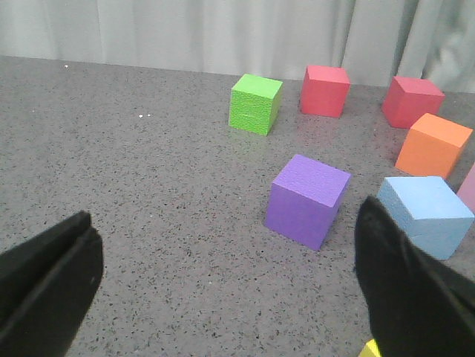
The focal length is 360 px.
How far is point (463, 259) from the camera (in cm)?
36.7
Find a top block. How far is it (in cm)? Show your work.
Location: (413, 97)
Endpoints: (403, 127), (422, 78)
Size in the image = sqrt((422 - 403)^2 + (127 - 78)^2) = 53 px
Real size: about 8.4 cm
Depth = focal length * real size / size in the image = 360 * 8.4 / 53 = 57.1 cm
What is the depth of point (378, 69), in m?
0.693
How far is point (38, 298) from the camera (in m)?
0.069
